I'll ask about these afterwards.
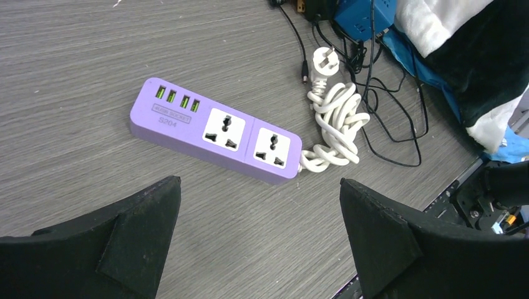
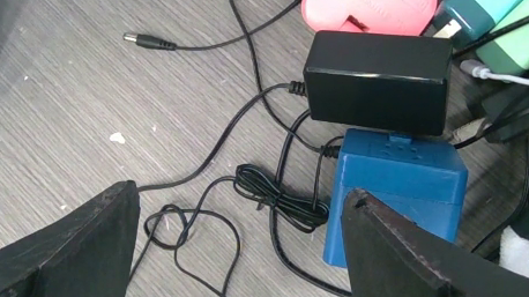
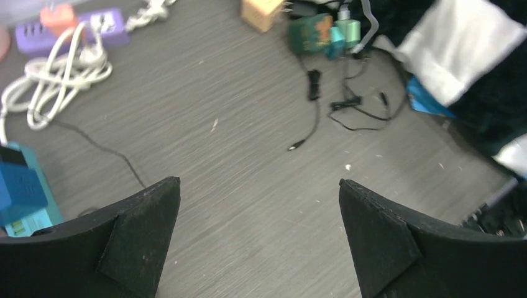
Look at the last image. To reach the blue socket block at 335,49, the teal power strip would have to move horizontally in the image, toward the right.
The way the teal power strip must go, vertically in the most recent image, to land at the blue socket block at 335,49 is up.
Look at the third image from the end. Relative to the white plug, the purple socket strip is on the left in the image.
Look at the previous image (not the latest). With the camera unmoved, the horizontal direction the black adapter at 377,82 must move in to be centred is left.
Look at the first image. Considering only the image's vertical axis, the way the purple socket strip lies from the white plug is down.
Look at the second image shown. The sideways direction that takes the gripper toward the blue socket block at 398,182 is right.
